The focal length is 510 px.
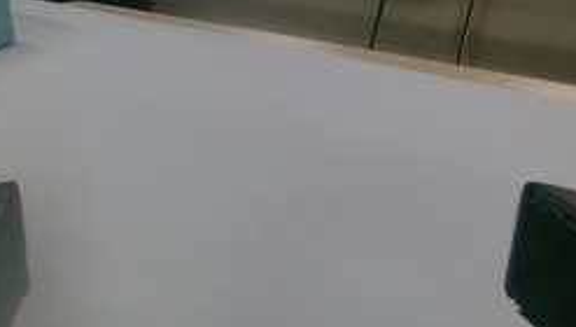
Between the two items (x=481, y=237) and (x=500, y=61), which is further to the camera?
(x=500, y=61)

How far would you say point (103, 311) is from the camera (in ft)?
0.624

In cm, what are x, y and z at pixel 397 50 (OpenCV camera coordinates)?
(32.4, -34.2, 159.0)

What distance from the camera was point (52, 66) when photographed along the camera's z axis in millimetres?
422

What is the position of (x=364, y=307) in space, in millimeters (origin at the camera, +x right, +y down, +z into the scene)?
(30, 57, 205)

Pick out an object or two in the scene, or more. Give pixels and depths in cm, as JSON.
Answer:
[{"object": "white table", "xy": [253, 120], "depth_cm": 35.1}]

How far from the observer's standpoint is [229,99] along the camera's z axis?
37.9 cm

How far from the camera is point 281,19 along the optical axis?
1679mm

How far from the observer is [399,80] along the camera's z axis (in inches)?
17.00

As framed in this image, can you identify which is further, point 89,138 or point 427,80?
point 427,80

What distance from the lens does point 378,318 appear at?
0.201 meters

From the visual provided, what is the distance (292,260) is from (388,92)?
0.221m

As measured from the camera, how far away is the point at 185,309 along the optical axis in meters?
0.195

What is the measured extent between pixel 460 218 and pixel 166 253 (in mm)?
146

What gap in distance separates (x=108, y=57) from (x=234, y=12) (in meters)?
1.348

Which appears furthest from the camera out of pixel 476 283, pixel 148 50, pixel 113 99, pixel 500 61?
pixel 500 61

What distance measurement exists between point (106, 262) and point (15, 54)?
325 mm

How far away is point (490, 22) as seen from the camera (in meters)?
1.477
